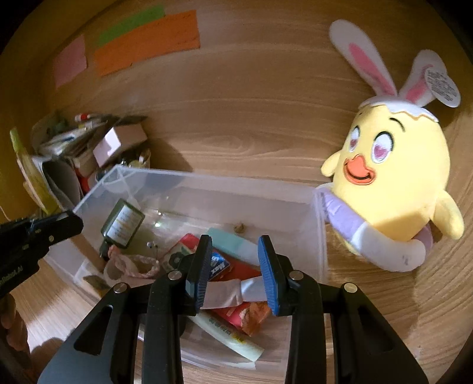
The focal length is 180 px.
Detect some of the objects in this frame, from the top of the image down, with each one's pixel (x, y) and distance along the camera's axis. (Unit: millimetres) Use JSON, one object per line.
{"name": "white cardboard box", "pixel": [119, 139], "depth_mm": 222}
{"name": "clear plastic bin", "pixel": [175, 204], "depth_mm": 232}
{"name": "dark green bottle", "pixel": [124, 221], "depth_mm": 181}
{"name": "red snack packet", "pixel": [179, 247], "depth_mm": 190}
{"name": "white tube", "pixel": [233, 292], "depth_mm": 124}
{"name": "red snack packet", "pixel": [248, 317], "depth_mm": 122}
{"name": "white tube", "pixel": [240, 343], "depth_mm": 113}

